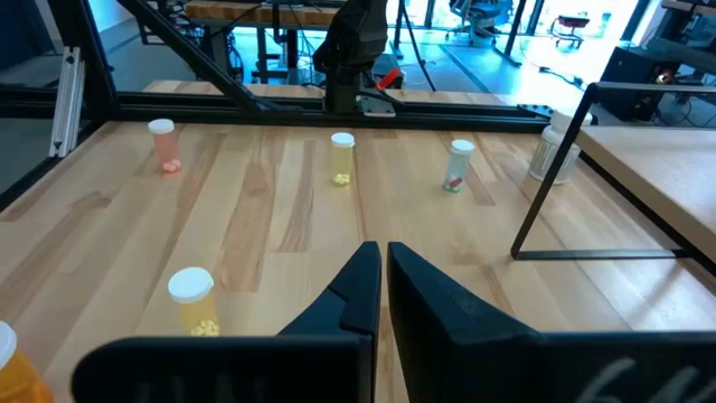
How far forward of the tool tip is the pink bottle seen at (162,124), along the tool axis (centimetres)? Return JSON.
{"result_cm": 33.4}
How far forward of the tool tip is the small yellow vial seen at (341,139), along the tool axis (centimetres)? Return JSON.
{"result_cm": 32.4}
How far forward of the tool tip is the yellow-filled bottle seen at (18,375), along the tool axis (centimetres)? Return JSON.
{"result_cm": 6.1}
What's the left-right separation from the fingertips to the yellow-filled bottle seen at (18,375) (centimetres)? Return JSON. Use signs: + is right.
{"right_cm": -20.3}
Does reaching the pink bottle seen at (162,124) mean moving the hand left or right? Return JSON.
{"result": "left"}
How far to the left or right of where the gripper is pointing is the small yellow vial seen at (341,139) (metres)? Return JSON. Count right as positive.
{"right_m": -0.027}
